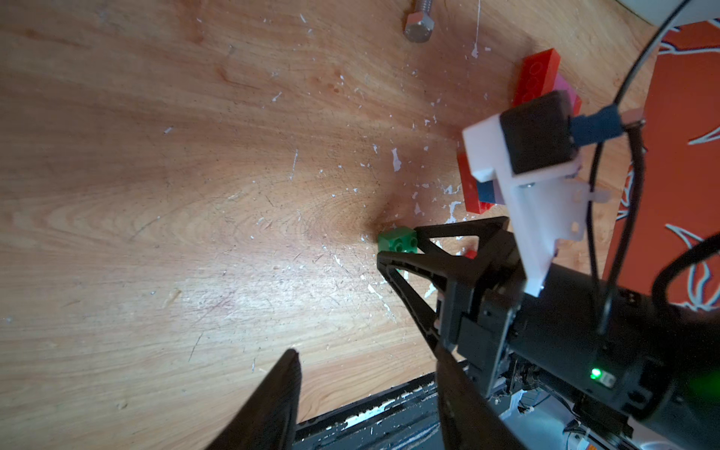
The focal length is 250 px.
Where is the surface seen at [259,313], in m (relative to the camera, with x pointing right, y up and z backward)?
(-0.079, -0.068, -0.191)

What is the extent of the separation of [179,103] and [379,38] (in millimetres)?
150

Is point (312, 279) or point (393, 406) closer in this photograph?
point (312, 279)

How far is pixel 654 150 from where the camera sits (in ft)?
1.879

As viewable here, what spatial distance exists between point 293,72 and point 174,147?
0.287ft

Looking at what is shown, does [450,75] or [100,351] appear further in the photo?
[450,75]

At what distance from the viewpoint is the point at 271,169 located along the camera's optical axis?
0.581ft

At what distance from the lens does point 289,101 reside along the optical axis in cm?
17.6

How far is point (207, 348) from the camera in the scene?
6.94 inches

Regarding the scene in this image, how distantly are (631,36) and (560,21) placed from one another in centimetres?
25.1

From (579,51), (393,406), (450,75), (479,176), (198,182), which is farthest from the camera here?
(579,51)

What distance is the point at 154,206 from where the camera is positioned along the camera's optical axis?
14.8 cm

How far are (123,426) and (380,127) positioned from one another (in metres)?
0.263

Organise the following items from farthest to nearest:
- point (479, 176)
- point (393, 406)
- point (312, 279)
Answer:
point (393, 406) → point (312, 279) → point (479, 176)

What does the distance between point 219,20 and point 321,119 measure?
0.078 m

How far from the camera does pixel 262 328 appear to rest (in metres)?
0.193

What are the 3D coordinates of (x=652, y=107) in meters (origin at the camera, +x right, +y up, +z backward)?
(0.655, 0.234, -0.568)

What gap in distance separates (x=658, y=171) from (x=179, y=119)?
88.0cm

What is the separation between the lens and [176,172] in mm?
150

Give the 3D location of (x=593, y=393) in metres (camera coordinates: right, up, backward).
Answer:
(0.129, -0.092, -0.141)

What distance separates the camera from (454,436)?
0.077 meters

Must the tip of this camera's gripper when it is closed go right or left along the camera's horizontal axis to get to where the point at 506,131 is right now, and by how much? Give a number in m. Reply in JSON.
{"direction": "right", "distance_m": 0.068}

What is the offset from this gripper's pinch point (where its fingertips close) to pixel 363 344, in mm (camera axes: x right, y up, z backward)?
(0, -65, -152)

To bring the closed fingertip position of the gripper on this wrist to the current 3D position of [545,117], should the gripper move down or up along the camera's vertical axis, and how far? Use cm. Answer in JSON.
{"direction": "up", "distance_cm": 9.3}

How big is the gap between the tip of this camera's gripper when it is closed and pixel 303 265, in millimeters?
118

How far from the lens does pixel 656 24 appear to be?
1.546 ft

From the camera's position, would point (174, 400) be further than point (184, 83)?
Yes
